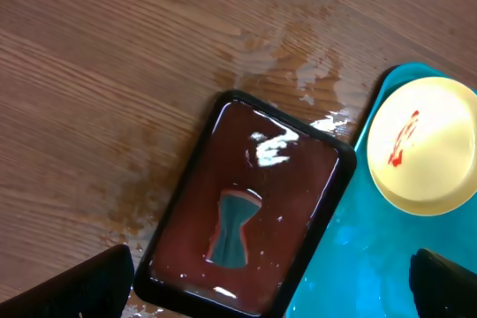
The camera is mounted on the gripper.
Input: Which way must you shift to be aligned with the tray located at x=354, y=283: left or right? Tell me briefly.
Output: Should be right.
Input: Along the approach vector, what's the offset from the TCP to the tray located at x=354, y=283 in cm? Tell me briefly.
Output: Approximately 21.9 centimetres.
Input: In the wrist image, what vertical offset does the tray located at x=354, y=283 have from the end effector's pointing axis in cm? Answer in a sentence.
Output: Shift 26.8 centimetres down to line up.
